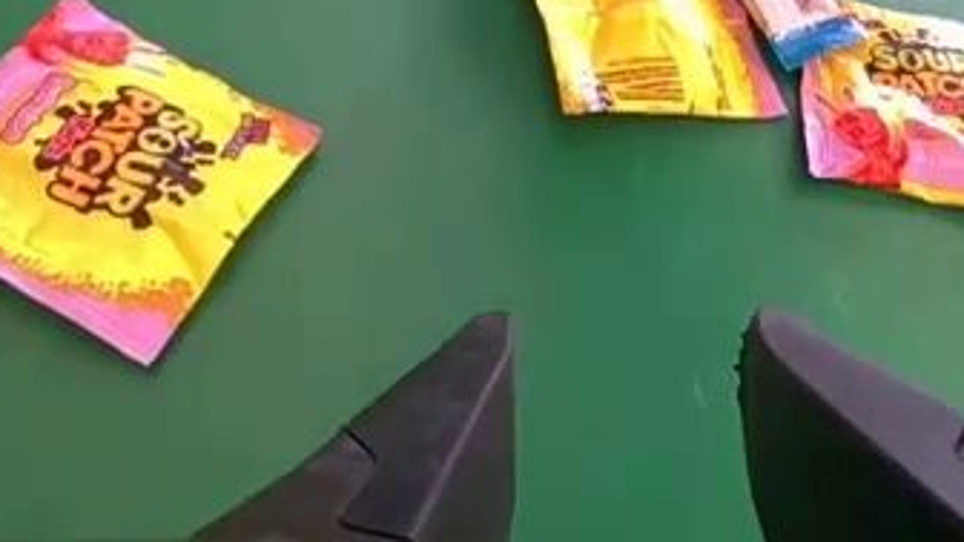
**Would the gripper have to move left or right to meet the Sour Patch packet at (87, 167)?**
For alignment with the Sour Patch packet at (87, 167), the direction of travel is left.

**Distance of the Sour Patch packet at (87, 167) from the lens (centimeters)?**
In this image, the depth of the Sour Patch packet at (87, 167) is roughly 22.3cm.

